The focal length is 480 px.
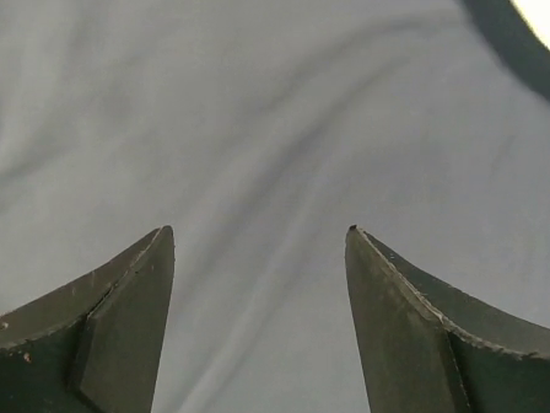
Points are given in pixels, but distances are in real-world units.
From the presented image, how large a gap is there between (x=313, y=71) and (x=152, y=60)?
94mm

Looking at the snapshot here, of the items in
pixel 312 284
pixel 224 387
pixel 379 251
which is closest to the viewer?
pixel 379 251

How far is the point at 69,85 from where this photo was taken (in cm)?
28.9

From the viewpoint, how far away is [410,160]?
0.27 meters

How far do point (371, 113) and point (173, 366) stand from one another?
0.20 metres

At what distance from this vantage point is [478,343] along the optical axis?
64 mm

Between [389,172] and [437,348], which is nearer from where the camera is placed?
[437,348]

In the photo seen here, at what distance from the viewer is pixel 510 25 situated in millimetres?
241

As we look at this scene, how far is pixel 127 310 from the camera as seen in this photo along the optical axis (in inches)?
3.89

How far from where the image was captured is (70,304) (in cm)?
8.7

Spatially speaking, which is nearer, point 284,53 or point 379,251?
point 379,251

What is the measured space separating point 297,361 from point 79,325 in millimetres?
245

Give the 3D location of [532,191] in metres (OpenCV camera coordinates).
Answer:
(0.137, -0.008, 0.259)

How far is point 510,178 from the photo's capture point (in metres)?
0.26

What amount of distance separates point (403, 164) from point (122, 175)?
0.17 meters

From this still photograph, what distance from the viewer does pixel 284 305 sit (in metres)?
0.30

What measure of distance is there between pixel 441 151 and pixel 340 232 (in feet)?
0.23

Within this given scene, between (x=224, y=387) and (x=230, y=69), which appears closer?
(x=230, y=69)

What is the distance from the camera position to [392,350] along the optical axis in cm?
9.8

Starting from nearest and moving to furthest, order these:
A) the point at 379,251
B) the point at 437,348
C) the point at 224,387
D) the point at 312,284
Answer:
1. the point at 437,348
2. the point at 379,251
3. the point at 312,284
4. the point at 224,387

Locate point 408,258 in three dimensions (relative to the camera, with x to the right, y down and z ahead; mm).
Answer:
(76, 30, 279)

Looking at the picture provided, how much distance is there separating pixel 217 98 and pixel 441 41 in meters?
0.12

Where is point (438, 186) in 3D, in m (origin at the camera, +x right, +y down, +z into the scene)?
(0.090, -0.011, 0.266)
